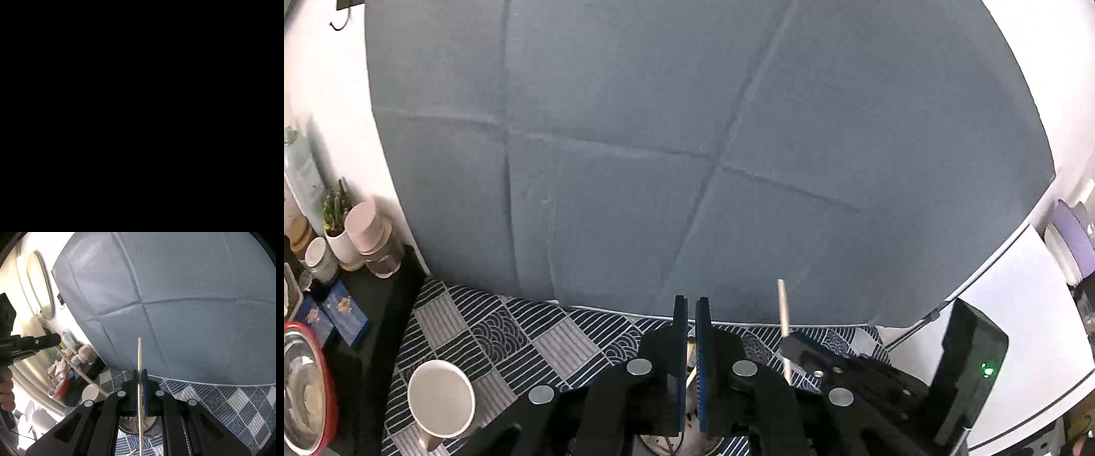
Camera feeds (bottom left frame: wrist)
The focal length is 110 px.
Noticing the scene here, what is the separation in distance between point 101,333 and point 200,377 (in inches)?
15.69

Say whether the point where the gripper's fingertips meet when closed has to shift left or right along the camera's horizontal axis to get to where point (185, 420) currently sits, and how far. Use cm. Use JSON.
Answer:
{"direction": "right", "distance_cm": 3.3}

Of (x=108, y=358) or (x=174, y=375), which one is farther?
(x=108, y=358)

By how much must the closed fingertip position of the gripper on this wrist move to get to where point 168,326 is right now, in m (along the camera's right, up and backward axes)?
(0.071, 0.082, -0.106)

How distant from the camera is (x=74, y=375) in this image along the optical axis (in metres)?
0.523

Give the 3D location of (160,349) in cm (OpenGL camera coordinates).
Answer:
(6.5, -0.8, -30.4)

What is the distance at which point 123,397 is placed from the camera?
75 mm

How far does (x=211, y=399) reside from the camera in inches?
10.47

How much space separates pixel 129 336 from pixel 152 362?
122mm

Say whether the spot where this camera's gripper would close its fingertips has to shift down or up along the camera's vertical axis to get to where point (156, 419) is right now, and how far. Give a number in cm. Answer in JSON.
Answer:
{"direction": "down", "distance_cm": 10.9}

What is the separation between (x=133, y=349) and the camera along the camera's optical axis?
36.7 cm

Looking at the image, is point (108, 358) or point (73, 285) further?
point (108, 358)

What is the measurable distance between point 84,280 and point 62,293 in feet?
0.651

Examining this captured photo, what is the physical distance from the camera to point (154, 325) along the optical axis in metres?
0.253

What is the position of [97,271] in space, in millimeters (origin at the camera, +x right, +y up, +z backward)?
(-101, 192, -208)

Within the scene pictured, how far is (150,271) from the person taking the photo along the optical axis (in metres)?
0.166

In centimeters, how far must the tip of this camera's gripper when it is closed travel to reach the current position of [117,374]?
42.4

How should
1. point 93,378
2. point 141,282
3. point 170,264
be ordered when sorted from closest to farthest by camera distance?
point 170,264 < point 141,282 < point 93,378

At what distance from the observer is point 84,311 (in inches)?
13.93

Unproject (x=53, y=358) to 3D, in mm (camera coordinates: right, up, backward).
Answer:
(-812, -116, -783)

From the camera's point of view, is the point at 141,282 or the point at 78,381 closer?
the point at 141,282

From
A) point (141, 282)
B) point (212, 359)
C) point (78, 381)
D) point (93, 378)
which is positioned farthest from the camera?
point (93, 378)

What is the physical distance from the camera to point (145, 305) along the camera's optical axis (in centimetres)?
22.4

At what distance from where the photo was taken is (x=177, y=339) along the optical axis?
0.817ft

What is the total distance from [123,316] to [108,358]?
12.64 inches

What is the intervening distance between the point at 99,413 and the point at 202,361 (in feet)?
0.928

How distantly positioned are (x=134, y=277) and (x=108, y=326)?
0.656ft
